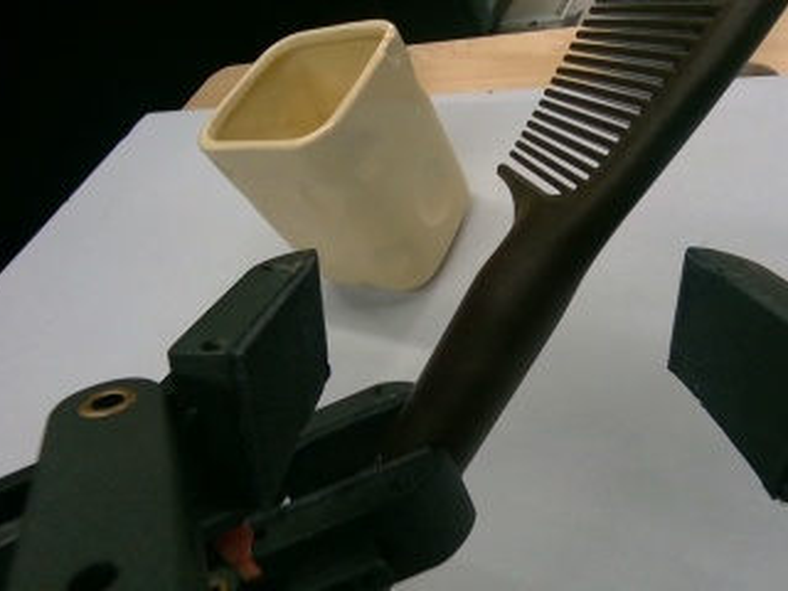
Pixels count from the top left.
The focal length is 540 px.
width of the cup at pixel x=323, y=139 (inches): 5.2
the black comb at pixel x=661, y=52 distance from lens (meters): 0.102
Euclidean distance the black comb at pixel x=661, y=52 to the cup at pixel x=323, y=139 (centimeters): 13.9
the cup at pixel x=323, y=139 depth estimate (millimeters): 206
